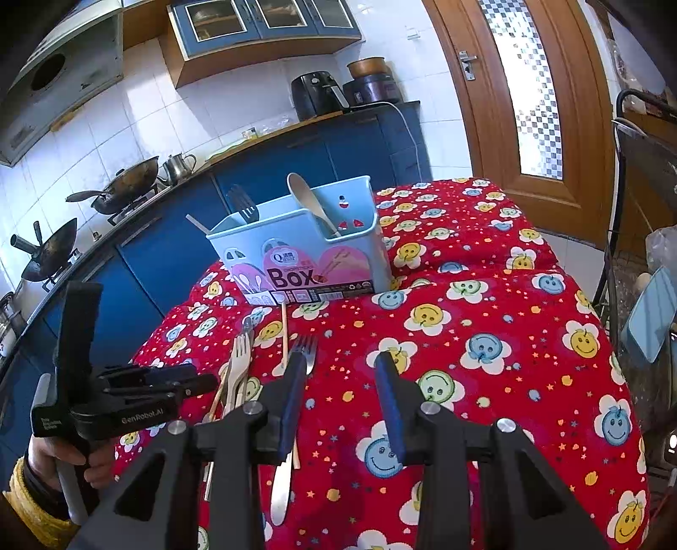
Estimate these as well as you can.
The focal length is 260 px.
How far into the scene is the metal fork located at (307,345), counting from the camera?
About 23.4cm
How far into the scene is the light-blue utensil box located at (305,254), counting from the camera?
About 25.0cm
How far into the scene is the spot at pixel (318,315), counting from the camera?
About 26.7cm
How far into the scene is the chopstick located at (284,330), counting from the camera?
About 25.8cm
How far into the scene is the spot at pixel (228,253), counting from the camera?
About 27.7cm
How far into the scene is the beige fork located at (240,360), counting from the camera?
About 23.5cm
